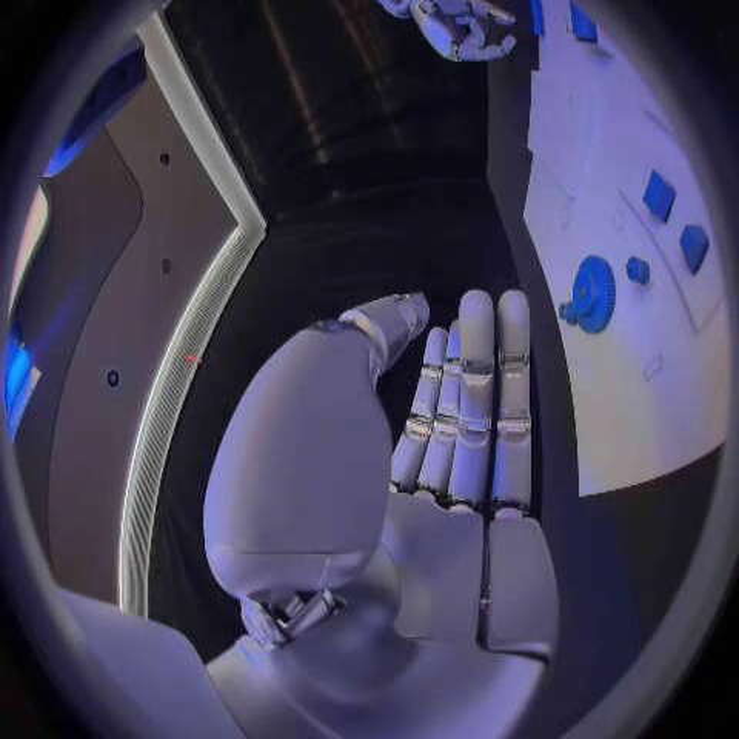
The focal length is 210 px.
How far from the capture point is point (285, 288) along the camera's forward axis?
0.99 metres

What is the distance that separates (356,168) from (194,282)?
3.824 feet

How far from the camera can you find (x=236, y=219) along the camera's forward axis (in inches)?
45.62

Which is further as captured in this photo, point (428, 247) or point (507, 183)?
point (428, 247)

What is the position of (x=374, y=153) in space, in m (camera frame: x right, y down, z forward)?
(0.013, -0.888, 0.851)

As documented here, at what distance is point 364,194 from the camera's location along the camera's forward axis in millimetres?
1054

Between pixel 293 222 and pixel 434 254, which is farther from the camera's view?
pixel 293 222

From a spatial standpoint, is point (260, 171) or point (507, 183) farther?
point (260, 171)

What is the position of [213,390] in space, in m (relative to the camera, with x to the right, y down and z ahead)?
(-0.865, 0.088, 0.943)

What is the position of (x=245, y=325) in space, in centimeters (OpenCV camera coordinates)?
(-69.6, -19.6, 101.7)

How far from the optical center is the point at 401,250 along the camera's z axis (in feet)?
2.68

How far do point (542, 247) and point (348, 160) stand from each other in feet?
3.55

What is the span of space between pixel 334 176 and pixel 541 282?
3.878ft

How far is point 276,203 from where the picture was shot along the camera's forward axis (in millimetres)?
1217

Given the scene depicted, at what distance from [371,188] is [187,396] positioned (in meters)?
1.53

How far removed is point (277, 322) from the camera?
0.92 metres

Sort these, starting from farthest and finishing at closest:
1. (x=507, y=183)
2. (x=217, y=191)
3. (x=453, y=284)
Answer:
(x=217, y=191) → (x=453, y=284) → (x=507, y=183)

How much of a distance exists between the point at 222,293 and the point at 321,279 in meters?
0.80

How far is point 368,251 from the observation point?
34.66 inches

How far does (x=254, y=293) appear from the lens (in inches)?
43.08

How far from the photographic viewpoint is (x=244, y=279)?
3.975 feet

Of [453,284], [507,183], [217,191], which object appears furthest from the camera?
[217,191]

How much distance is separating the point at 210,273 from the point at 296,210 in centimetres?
68.0
